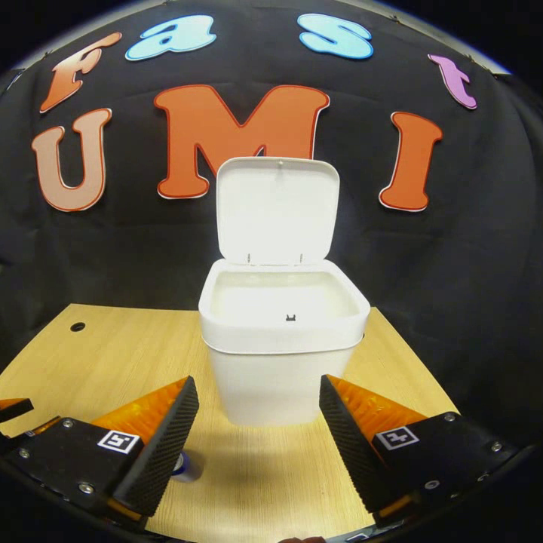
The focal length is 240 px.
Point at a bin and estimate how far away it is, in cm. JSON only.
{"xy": [283, 332], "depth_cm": 23.5}
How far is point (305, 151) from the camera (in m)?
0.427
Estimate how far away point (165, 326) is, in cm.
64.4
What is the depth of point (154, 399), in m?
0.108
